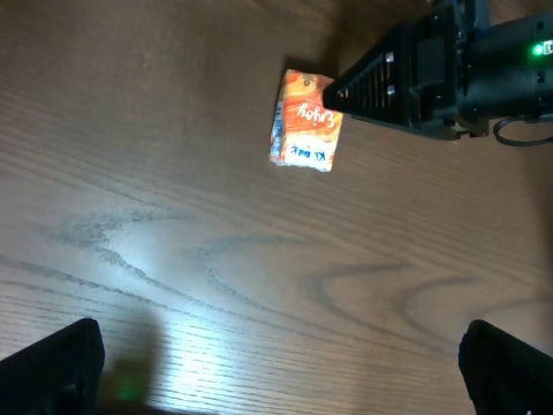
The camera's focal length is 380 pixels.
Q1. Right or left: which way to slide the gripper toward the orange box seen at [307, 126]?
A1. right

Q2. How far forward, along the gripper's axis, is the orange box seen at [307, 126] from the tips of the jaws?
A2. around 225 mm

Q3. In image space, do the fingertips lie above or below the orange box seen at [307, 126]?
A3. below

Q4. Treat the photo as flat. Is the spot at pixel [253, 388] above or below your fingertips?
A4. below

